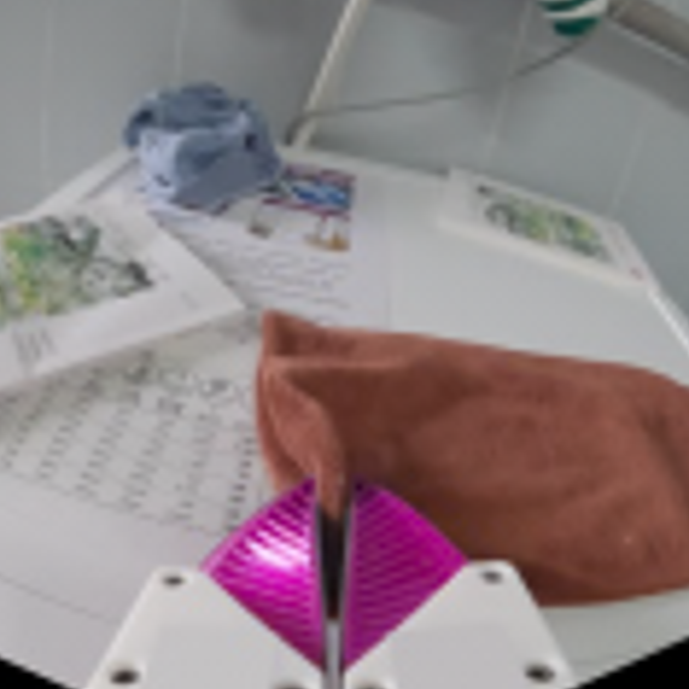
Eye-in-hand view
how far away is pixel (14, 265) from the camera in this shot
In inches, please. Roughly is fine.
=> 10 in.
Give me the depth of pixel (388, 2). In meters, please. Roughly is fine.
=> Around 0.48 m.
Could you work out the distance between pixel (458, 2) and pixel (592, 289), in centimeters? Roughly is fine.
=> About 35 cm apart.
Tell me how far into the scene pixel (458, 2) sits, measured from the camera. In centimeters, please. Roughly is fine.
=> Depth: 47 cm.
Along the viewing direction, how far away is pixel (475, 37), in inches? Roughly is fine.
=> About 20 in from the camera.
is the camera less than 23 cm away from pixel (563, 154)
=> no
